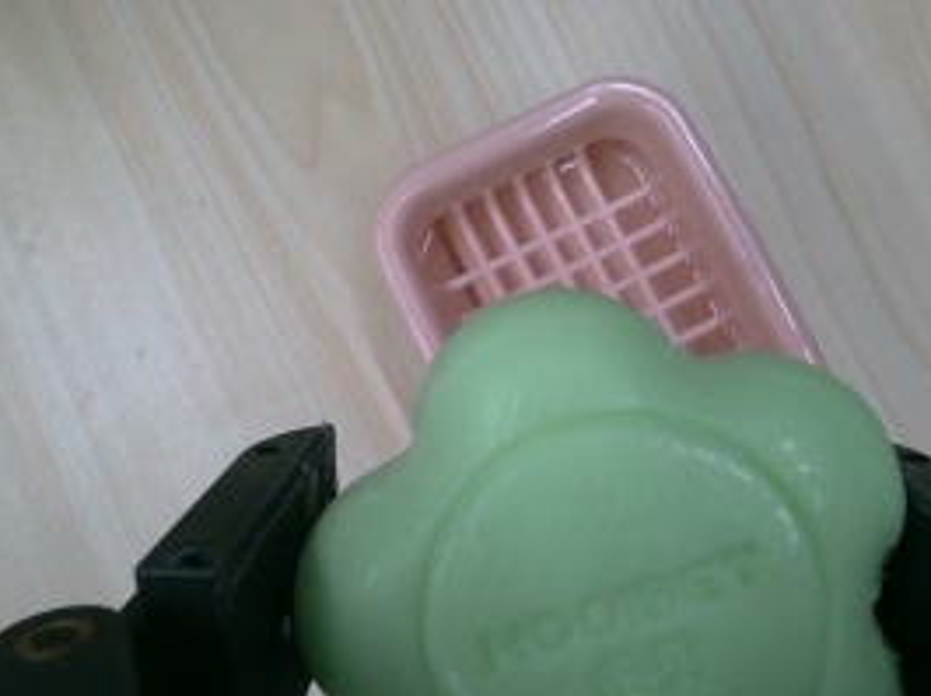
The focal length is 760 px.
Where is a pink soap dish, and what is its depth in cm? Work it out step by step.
Location: (586, 239)
Endpoints: (379, 222), (743, 222)
Size in the image = 743 - 379 = 364 px
Actual size ≈ 8.8 cm
Depth = focal length · actual size / size in the image = 760 · 8.8 / 364 = 18.4 cm
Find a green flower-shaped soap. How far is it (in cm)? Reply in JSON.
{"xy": [603, 606], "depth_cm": 6.8}
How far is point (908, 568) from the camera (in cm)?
7.8
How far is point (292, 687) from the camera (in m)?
0.079
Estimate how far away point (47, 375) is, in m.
0.214
